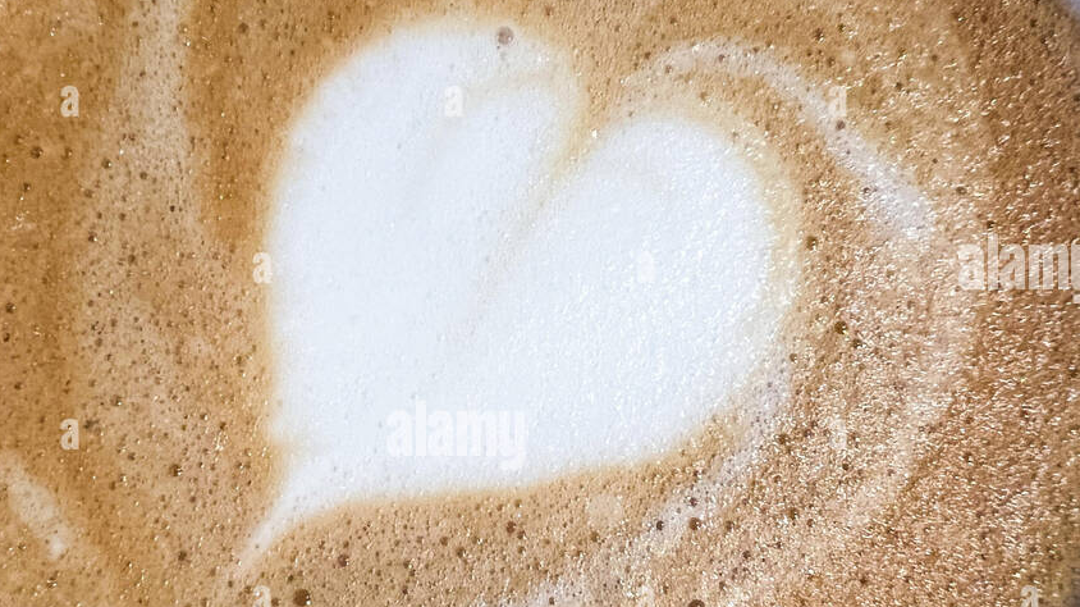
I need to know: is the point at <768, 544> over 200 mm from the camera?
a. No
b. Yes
a

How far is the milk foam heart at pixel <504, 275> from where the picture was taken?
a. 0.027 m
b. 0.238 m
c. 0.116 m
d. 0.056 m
c

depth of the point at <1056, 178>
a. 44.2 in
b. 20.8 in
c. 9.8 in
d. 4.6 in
d

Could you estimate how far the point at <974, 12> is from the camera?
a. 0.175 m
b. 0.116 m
b

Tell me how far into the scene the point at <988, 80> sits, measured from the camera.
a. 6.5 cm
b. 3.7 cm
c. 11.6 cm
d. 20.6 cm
c

